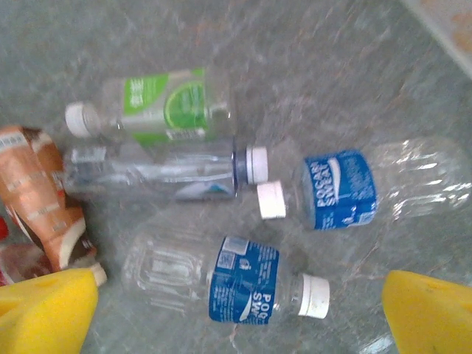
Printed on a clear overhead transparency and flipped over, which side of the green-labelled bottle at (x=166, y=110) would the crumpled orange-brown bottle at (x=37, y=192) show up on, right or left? right
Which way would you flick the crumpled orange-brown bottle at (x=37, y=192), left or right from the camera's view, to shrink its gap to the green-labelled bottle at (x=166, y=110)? right
